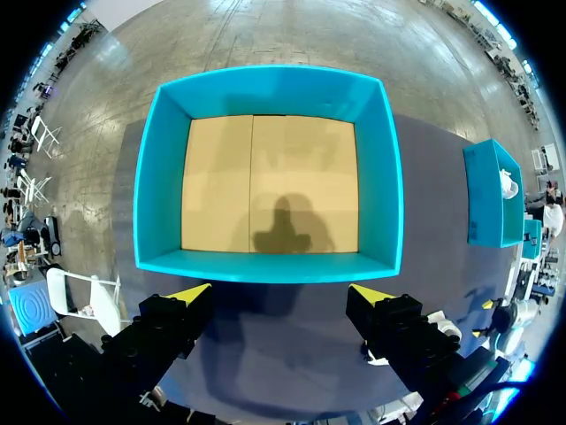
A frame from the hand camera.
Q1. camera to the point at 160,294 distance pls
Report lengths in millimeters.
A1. The camera is 345 millimeters from the point at 160,294.

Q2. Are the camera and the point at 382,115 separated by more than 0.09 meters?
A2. yes

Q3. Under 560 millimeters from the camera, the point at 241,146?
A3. yes

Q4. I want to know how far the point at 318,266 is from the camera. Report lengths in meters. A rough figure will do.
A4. 0.25 meters from the camera.

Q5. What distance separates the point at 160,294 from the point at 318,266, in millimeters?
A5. approx 366 millimeters

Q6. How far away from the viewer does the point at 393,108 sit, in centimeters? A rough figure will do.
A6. 35 centimeters or so.

